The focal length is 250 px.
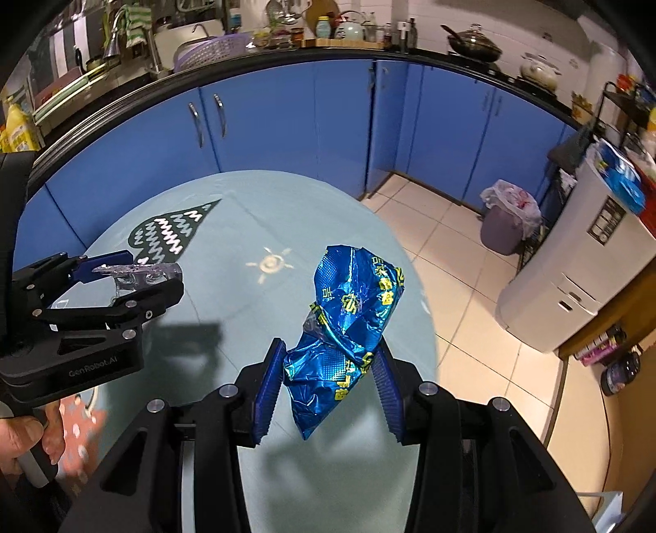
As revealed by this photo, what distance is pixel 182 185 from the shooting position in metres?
0.38

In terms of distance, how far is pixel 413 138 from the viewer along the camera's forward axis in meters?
1.21

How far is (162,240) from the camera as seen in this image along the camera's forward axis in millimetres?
288

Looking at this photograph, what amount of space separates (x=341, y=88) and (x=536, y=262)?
0.93 meters

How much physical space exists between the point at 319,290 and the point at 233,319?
13.4 centimetres

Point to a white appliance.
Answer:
(573, 263)

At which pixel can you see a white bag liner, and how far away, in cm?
(530, 217), 85.2 cm

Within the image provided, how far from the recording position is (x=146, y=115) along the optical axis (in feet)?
1.04

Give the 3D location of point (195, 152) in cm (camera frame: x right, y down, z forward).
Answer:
(-30.4, -28.9, 46.8)

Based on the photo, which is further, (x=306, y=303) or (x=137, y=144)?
(x=137, y=144)

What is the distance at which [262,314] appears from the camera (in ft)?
0.72

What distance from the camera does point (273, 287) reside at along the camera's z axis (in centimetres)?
23.8

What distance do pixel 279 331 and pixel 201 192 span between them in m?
0.29

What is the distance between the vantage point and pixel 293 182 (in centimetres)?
35.5

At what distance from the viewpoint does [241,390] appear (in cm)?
7.5

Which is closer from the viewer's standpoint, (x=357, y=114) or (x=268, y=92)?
(x=268, y=92)

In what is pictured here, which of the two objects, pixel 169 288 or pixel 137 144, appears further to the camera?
pixel 137 144

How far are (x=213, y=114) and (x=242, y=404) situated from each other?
603 millimetres

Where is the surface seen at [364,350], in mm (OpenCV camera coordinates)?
(15, 31, 103)

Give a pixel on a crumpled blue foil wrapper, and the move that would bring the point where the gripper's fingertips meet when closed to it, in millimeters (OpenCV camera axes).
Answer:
[349, 323], offset (8, -17, -22)
